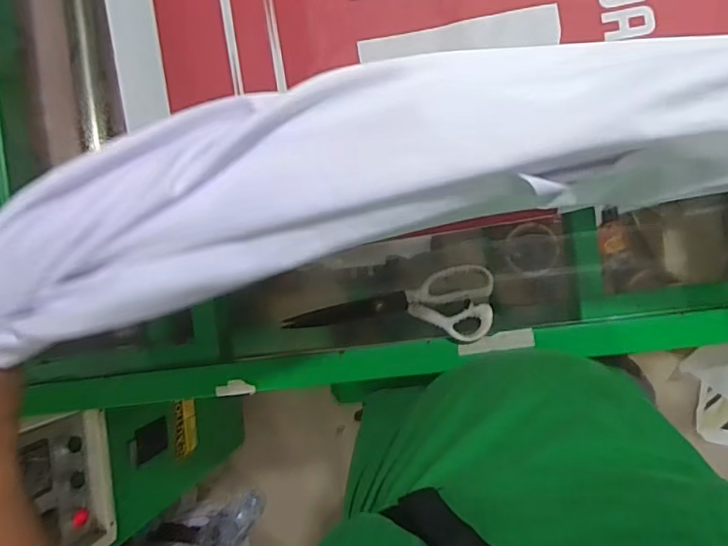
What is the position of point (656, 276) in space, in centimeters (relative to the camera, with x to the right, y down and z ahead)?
(49.1, 0.6, 87.3)

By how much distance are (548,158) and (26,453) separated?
0.752 meters

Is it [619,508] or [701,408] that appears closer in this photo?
[619,508]

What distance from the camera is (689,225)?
1275 mm

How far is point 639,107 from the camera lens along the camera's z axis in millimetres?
330

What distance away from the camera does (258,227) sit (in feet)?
1.233

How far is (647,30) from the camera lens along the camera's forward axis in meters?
0.591

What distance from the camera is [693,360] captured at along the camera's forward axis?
1276 millimetres

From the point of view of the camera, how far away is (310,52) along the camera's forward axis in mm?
652

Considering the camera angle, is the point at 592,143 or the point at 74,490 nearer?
the point at 592,143

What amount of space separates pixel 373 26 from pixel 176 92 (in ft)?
0.827

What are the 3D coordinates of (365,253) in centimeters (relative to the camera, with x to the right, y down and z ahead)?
(0.5, -3.3, 90.5)

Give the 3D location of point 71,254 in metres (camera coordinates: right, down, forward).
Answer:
(-0.184, -0.012, 0.363)

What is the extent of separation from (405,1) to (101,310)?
483 mm

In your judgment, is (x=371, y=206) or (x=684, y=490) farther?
(x=371, y=206)

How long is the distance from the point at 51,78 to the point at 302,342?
1.966ft

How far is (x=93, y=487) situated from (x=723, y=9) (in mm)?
1037

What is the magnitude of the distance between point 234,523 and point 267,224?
3.984ft

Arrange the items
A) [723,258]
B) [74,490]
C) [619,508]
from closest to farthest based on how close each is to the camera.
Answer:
[619,508] → [74,490] → [723,258]

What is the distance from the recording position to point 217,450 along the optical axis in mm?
1238

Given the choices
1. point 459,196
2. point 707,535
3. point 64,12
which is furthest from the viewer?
point 64,12

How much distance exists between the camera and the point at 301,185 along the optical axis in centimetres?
37.7

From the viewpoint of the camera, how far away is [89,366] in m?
0.736
